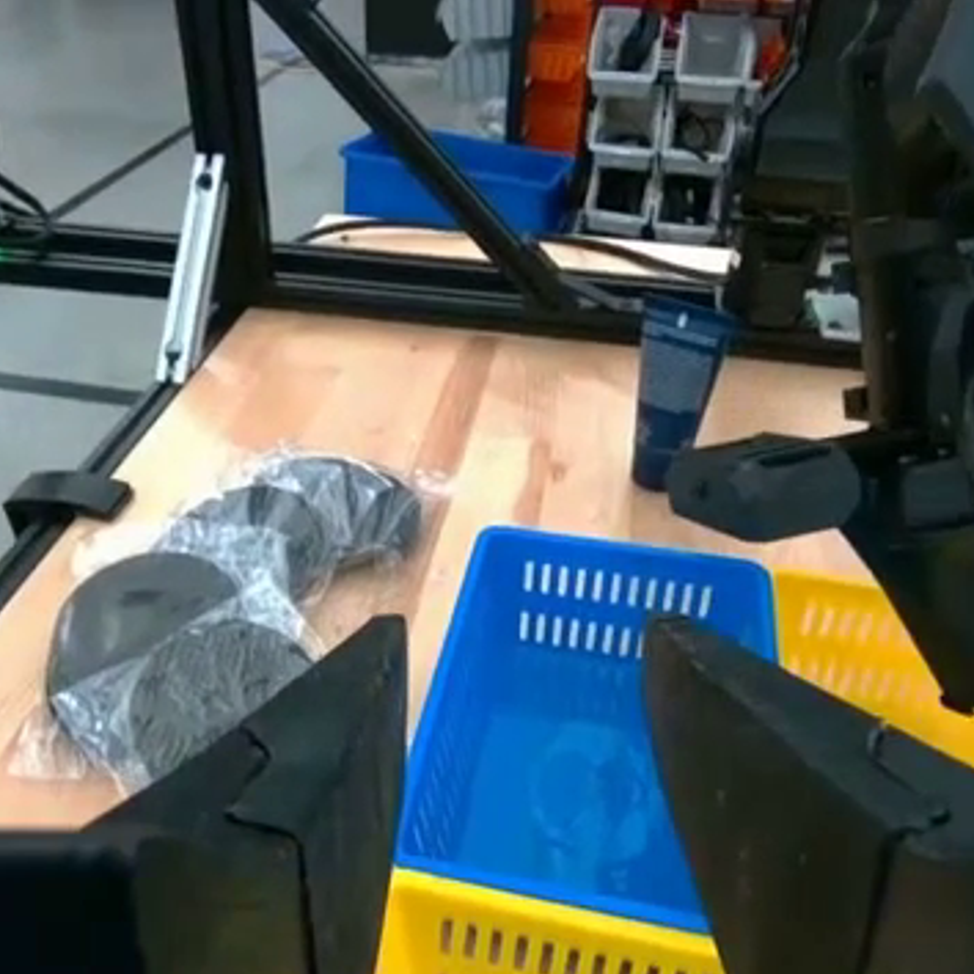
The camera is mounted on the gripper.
Horizontal and vertical move so the jaws point at the blue basket at [532, 813]? Round it.
Answer:
2 cm right, then 16 cm down
Robot, is the yellow basket at [471, 936] under 10 cm from your finger tips? Answer yes or no.
Answer:
no
if the hand moves 20 cm straight ahead, does it still fall short of the blue basket at [532, 813]
Answer yes or no.
Answer:
no
